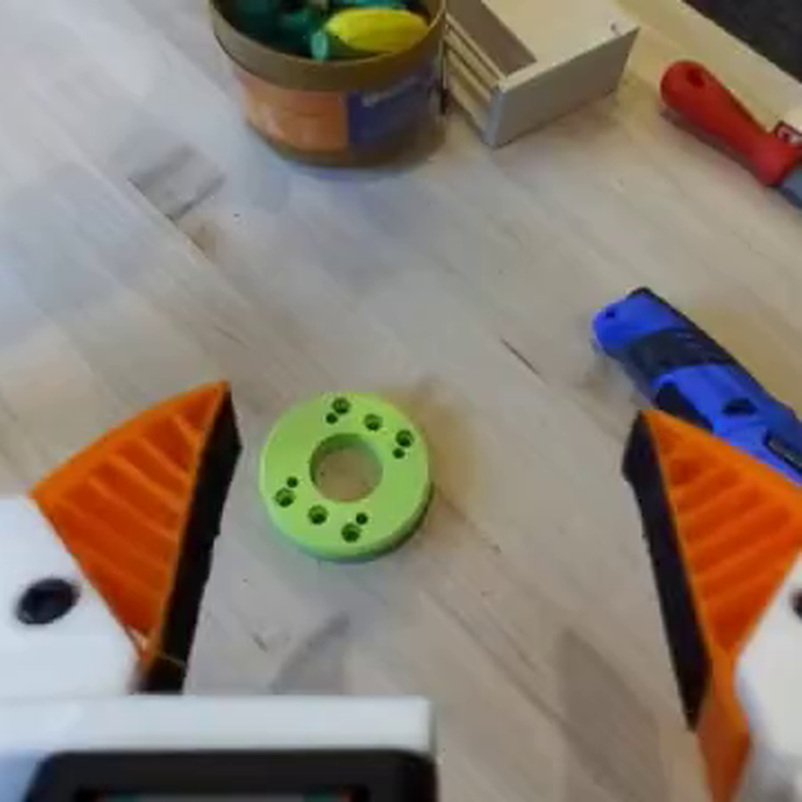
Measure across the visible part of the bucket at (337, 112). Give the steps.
Real span ≈ 11.7 cm
Edges: (239, 82), (437, 82)
Span in pixels = 437 - 239 = 198 px
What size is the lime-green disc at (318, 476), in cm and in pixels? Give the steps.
Real span ≈ 8.7 cm
Edges: (259, 476), (428, 476)
Span in pixels = 428 - 259 = 169 px
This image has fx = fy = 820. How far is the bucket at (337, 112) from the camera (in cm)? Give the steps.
Distance = focal length × real span / span in pixels = 820 × 11.7 / 198 = 48.5 cm
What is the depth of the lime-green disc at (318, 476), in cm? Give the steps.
Distance = focal length × real span / span in pixels = 820 × 8.7 / 169 = 42.2 cm
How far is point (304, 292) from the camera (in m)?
0.487
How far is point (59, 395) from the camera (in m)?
0.448
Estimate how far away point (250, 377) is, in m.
0.460
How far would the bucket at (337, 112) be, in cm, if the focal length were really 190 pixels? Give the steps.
Distance = focal length × real span / span in pixels = 190 × 11.7 / 198 = 11.2 cm
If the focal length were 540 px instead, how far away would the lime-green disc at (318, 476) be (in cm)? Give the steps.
Distance = focal length × real span / span in pixels = 540 × 8.7 / 169 = 27.8 cm
